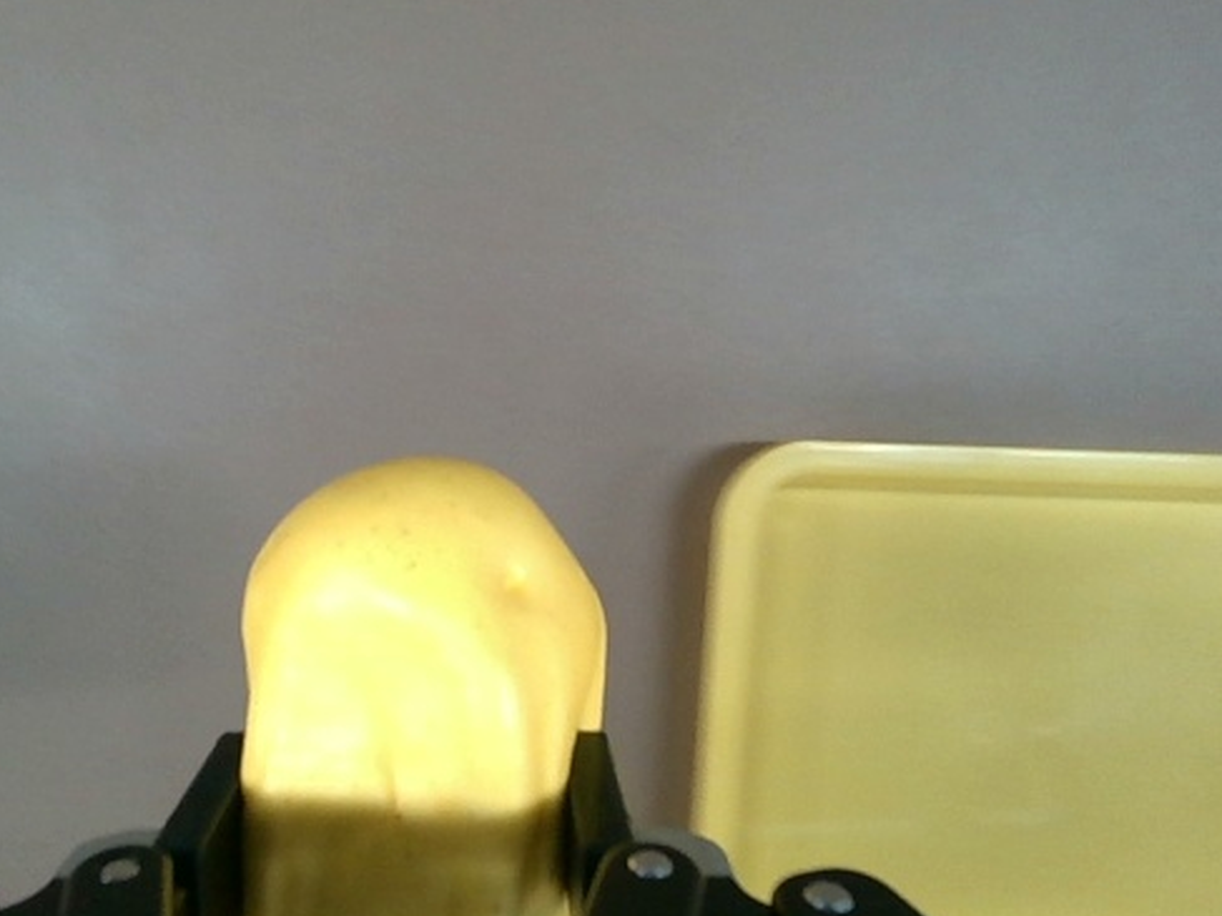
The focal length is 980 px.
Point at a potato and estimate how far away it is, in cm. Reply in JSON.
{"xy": [420, 739], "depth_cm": 12.7}
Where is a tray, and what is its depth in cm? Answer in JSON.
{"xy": [994, 724], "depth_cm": 43.4}
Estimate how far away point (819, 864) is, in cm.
44.2
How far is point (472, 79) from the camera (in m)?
0.409
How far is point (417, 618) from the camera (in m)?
0.127
